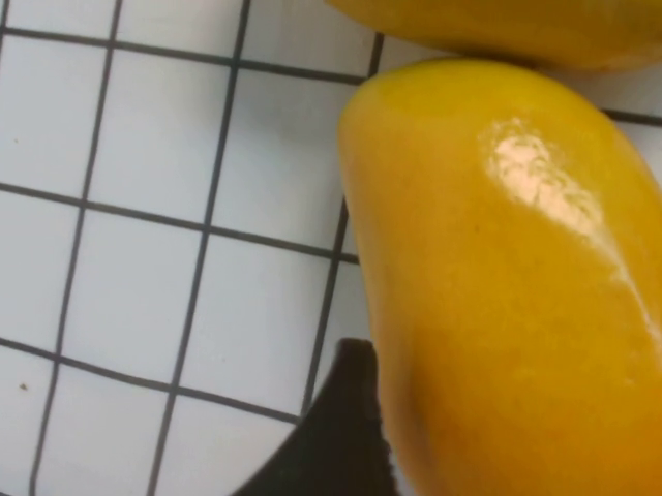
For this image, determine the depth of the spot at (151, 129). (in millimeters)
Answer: 193 mm
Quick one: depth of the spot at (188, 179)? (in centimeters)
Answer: 19.1 cm
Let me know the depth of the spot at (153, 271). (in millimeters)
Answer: 196 mm
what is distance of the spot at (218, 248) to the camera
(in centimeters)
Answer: 19.0 cm
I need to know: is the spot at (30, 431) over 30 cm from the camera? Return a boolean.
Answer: false
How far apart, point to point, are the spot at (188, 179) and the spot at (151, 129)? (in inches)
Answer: 0.8 in
